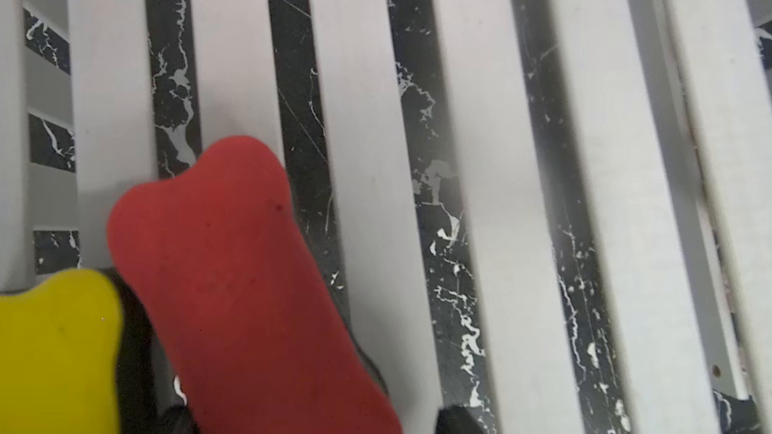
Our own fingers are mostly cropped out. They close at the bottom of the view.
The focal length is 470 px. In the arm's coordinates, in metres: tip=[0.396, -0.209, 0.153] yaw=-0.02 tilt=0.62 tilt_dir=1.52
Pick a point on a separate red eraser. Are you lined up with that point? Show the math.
Separate red eraser: at (297, 418)
Where the gripper would land, going straight down: (322, 430)
Offset right in the picture ≈ -0.005 m
Offset up in the picture ≈ 0.005 m
Picture right, in the arm's axes = (cos(yaw), sin(yaw)) = (cos(-0.02), sin(-0.02)) = (1.000, -0.020)
Picture up, in the arm's axes = (-sin(yaw), cos(yaw)) = (0.020, 1.000)
Move = offset right × picture right + offset up × picture up = -0.005 × (1.000, -0.020) + 0.005 × (0.020, 1.000) = (-0.005, 0.005) m
Target = tip + move = (0.396, -0.209) + (-0.005, 0.005) = (0.391, -0.204) m
Length of the move = √((-0.005)² + 0.005²) = 0.007 m
Lined up (within 0.02 m)? 0.007 < 0.02, so yes
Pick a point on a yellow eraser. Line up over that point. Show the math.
Yellow eraser: at (17, 354)
Where the gripper would land, going straight down: (322, 430)
Offset right in the picture ≈ -0.058 m
Offset up in the picture ≈ 0.016 m
Picture right, in the arm's axes = (cos(yaw), sin(yaw)) = (cos(-0.02), sin(-0.02)) = (1.000, -0.020)
Picture up, in the arm's axes = (-sin(yaw), cos(yaw)) = (0.020, 1.000)
Move = offset right × picture right + offset up × picture up = -0.058 × (1.000, -0.020) + 0.016 × (0.020, 1.000) = (-0.058, 0.017) m
Target = tip + move = (0.396, -0.209) + (-0.058, 0.017) = (0.338, -0.192) m
Length of the move = √((-0.058)² + 0.017²) = 0.060 m
Already lined up (within 0.02 m)? 0.060 ≥ 0.02, so no
